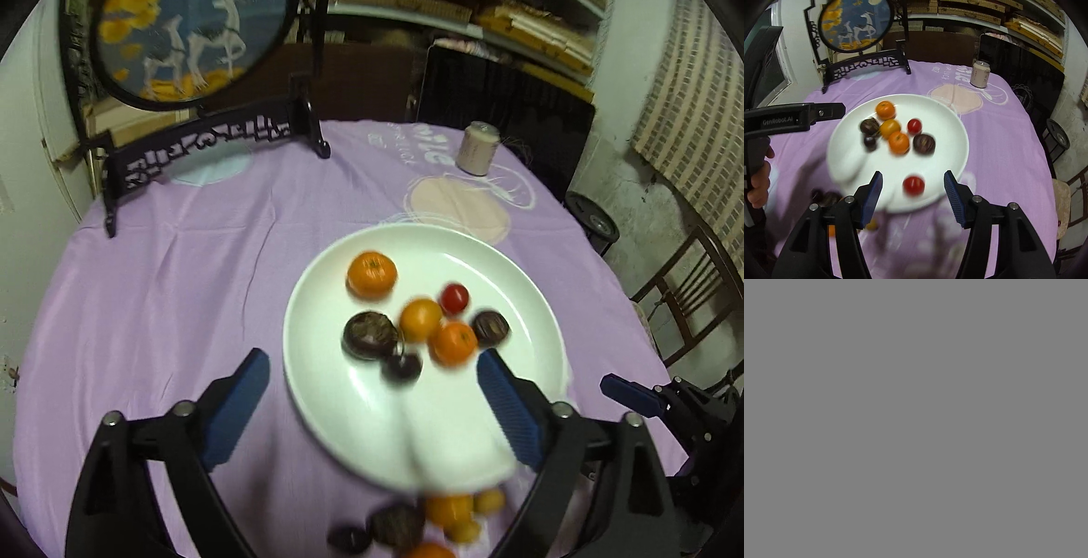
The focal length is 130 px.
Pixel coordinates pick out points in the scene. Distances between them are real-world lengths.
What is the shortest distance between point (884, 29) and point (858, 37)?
107 millimetres

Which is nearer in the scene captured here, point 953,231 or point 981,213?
point 981,213

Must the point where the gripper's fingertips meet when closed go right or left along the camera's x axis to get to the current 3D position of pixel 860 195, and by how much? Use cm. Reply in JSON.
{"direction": "left", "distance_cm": 3.9}

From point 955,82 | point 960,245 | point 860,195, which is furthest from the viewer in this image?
point 955,82

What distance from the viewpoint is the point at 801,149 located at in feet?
0.81

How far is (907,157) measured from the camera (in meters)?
0.23

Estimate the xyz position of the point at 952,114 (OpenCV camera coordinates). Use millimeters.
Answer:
(78, -52, 256)

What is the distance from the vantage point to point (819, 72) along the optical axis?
1.06 meters

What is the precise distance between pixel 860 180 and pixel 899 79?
15.09 inches

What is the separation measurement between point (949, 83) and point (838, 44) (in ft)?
1.54

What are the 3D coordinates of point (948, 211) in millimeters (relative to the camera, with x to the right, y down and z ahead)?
(51, 105, 170)

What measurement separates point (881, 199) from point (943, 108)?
8.37 inches

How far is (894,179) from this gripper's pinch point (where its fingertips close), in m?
0.08

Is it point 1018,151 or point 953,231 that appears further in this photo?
point 1018,151

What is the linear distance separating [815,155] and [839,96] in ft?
0.83

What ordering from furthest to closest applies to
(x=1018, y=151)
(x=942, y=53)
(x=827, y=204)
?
(x=942, y=53)
(x=1018, y=151)
(x=827, y=204)

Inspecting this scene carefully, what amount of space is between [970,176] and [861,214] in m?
0.19

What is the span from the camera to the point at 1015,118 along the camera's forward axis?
0.29 meters

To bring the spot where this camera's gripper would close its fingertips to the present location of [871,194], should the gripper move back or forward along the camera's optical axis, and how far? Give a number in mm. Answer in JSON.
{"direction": "back", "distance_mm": 44}

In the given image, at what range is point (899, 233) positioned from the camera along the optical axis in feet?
0.50

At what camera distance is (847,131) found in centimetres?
25.7

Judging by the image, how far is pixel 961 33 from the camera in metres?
0.78

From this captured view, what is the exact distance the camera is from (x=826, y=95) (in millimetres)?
426

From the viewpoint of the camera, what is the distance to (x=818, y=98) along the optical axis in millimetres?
417

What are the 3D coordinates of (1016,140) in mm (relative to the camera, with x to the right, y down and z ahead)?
(237, 1, 240)

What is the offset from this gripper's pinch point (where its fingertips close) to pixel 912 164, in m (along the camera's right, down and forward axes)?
(-0.004, 0.004, 0.090)
